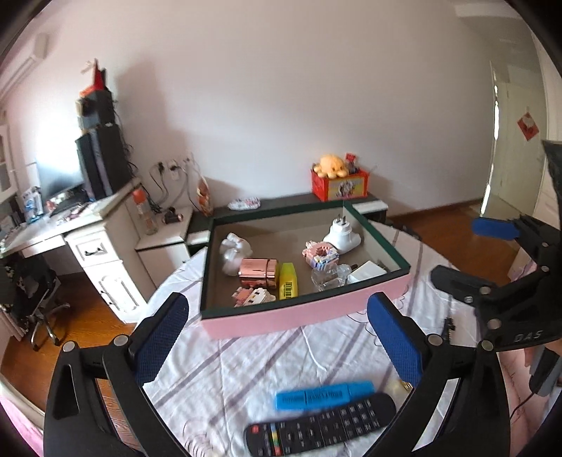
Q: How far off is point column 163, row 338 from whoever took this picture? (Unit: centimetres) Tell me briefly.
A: Looks like 7.8 centimetres.
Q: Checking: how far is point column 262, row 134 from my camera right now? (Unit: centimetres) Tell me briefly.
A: Looks like 121.4 centimetres.
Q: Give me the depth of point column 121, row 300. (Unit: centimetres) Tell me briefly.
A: Point column 121, row 300 sits about 93.6 centimetres away.
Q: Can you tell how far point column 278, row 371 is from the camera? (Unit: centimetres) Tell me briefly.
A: About 20.9 centimetres from the camera.
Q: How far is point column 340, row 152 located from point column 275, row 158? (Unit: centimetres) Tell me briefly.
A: I'd say 45.3 centimetres.
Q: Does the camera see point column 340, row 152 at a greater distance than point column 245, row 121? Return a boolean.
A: true
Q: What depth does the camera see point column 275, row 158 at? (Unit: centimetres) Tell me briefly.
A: About 130.2 centimetres from the camera.
